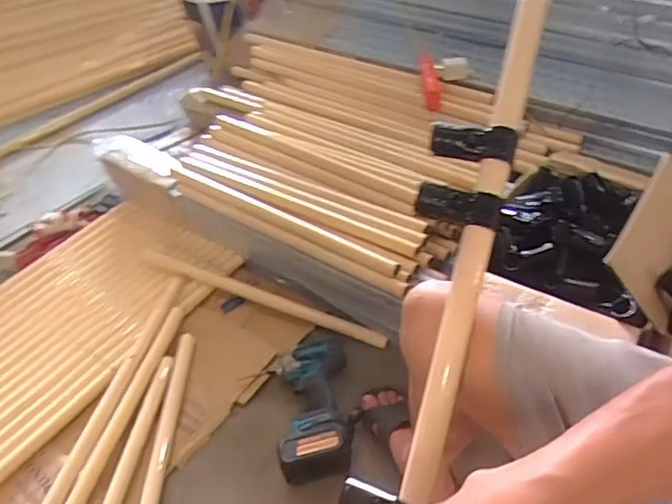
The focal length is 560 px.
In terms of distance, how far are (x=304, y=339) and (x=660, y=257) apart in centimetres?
66.0

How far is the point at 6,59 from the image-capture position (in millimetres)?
1947

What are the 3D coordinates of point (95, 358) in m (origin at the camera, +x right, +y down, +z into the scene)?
(-0.452, 0.205, 1.133)

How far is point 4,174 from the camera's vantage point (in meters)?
1.643

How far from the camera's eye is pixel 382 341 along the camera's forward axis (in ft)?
3.580

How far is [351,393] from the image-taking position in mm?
1045

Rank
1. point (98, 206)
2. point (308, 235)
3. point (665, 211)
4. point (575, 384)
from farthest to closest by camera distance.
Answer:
point (98, 206)
point (308, 235)
point (665, 211)
point (575, 384)

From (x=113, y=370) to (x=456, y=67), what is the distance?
1004 mm

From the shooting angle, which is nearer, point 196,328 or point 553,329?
point 553,329

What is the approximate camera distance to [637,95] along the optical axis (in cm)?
121.7

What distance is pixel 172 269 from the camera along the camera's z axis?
127.4 centimetres

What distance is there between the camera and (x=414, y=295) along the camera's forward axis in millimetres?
546

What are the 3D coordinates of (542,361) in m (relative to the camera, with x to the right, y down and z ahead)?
(0.180, 0.095, 0.466)

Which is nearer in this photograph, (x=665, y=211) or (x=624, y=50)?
(x=665, y=211)

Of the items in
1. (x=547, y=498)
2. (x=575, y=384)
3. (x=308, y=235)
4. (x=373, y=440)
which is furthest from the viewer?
(x=308, y=235)

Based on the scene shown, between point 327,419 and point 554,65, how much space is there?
98.9 cm

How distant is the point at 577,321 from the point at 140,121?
55.57 inches

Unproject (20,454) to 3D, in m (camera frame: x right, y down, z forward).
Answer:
(-0.526, 0.344, 1.014)

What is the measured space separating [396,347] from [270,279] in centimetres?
35.2

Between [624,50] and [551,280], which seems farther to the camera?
[624,50]

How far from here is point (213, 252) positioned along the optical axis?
1325 mm

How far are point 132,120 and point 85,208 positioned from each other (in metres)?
0.384

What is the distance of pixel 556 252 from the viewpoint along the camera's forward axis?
83.6 cm
